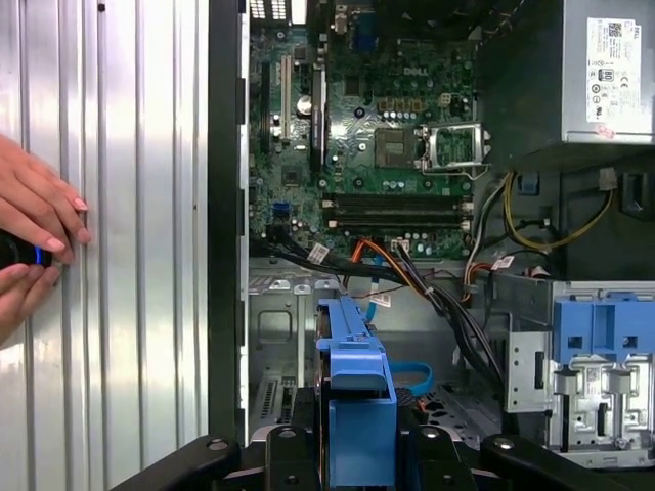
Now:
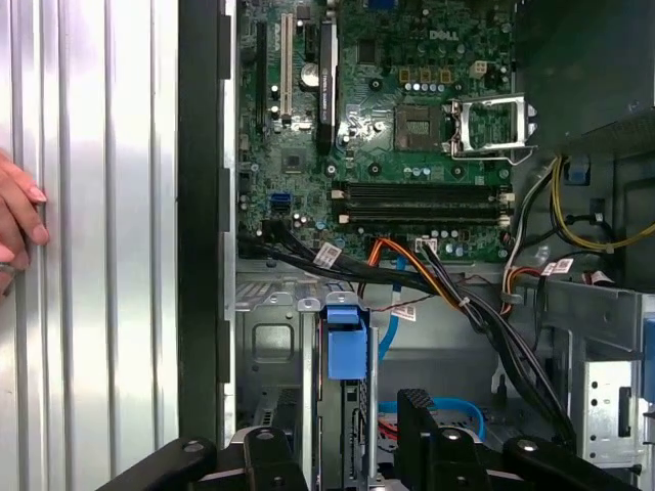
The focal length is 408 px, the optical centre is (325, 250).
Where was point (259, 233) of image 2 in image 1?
[263, 235]
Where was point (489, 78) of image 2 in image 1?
[454, 107]
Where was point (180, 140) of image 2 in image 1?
[209, 170]
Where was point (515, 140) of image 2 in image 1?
[474, 159]
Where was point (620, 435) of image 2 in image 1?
[536, 387]
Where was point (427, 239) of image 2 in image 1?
[401, 241]
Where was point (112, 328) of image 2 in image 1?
[141, 314]
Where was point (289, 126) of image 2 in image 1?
[288, 147]
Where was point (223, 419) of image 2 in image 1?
[239, 373]
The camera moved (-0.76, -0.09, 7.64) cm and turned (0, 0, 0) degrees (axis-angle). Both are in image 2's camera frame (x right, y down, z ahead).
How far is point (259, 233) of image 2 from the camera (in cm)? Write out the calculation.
Match in image 1: (263, 235)
Lens distortion: small
Corrected for the turn = (263, 235) rotated by (0, 0, 0) degrees = (263, 235)
Disparity in x = 263 - 259 = 4 px, too small to triangulate
Depth ~ 34.4 cm
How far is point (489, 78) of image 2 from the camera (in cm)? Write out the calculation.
Match in image 1: (454, 107)
Lens distortion: small
Corrected for the turn = (454, 107) rotated by (0, 0, 0) degrees = (454, 107)
Disparity in x = 454 - 489 = -35 px
Pixels from centre = 454 - 325 = 129 px
Depth = (focal length * move right - pixels from centre * move ahead) / disparity = (408 * (-0.76) - 129 * 7.64) / (-35) = (-310.08 - 985.56) / (-35) = -1295.64 / (-35) = 37.0 cm
